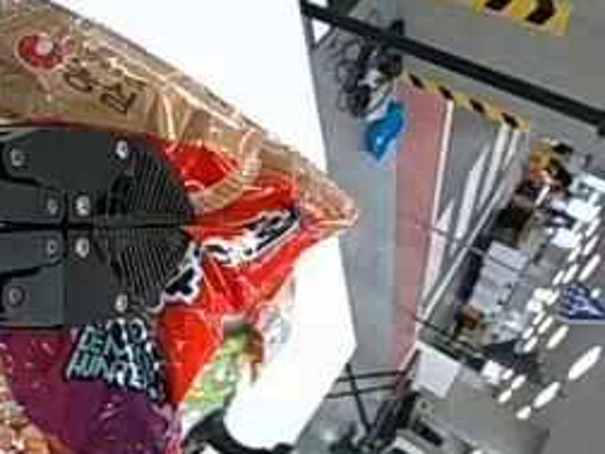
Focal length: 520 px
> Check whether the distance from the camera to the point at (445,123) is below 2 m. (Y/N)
N
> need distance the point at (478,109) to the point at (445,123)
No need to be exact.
1.5 m
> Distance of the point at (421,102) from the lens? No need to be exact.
3.5 m
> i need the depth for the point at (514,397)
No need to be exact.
8.3 m
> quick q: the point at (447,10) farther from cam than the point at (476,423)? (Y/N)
N
